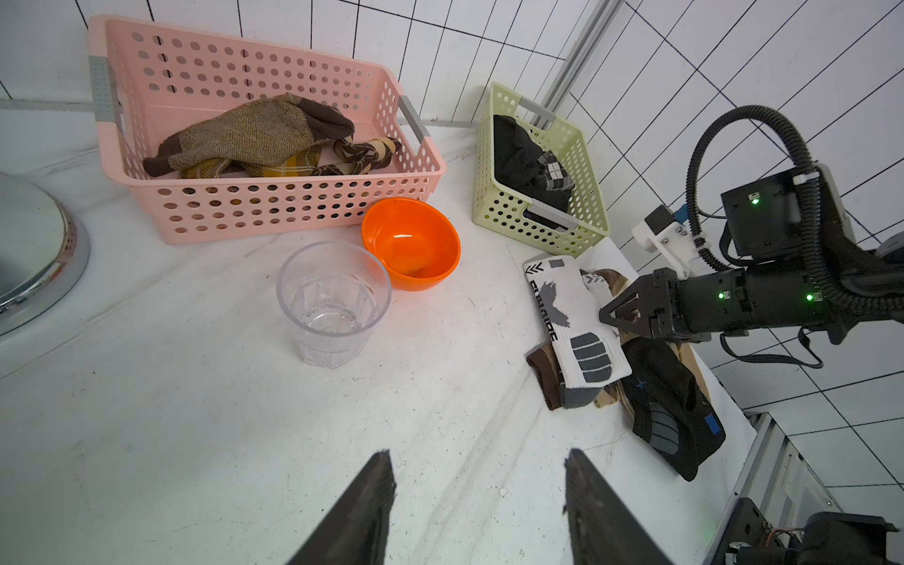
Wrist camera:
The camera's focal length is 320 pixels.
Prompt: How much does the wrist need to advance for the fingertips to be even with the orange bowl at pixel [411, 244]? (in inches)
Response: I'd say 12.2 inches.

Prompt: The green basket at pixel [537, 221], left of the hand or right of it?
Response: The answer is right.

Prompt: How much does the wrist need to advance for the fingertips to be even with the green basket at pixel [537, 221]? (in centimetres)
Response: Around 39.9 centimetres to go.

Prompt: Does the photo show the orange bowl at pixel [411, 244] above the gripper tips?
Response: Yes.

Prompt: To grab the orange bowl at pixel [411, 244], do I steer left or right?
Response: Left!

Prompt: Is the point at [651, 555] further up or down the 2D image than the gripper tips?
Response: In the 2D image, the point at [651, 555] appears further down.

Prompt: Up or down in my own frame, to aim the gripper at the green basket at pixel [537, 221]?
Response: The gripper should go down.

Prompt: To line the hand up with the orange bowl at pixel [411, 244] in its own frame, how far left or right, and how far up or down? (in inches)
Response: It's 2.7 inches left and 1.9 inches down.

